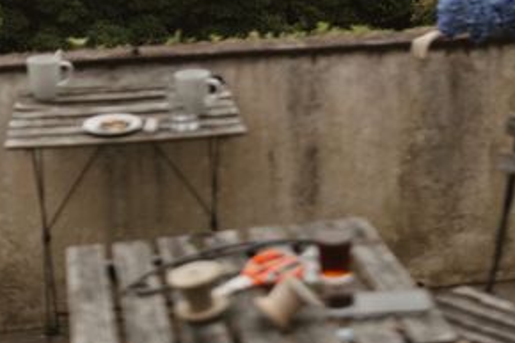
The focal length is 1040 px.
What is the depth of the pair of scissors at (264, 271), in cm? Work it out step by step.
Edge pixels: (213, 290), (303, 270)
Physical size parallel to the image plane: about 21.8 cm
Apparent size = sqrt((303 - 213)^2 + (290 - 270)^2) = 92 px
Depth = focal length * physical size / apparent size = 1040 * 21.8 / 92 = 246.4 cm
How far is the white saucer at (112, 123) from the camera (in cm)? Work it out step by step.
Edge pixels: (82, 125), (143, 125)
Physical size parallel to the image plane: about 19.8 cm
Apparent size = 143 - 82 = 61 px
Depth = focal length * physical size / apparent size = 1040 * 19.8 / 61 = 337.6 cm
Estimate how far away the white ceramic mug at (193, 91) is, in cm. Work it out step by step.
Edge pixels: (169, 91), (225, 91)
Physical size parallel to the image plane: about 18.6 cm
Apparent size = 225 - 169 = 56 px
Depth = focal length * physical size / apparent size = 1040 * 18.6 / 56 = 345.4 cm
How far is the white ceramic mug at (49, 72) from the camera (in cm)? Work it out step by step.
Edge pixels: (49, 52), (49, 99)
Physical size parallel to the image plane: about 16.3 cm
Apparent size = 99 - 52 = 47 px
Depth = focal length * physical size / apparent size = 1040 * 16.3 / 47 = 360.7 cm
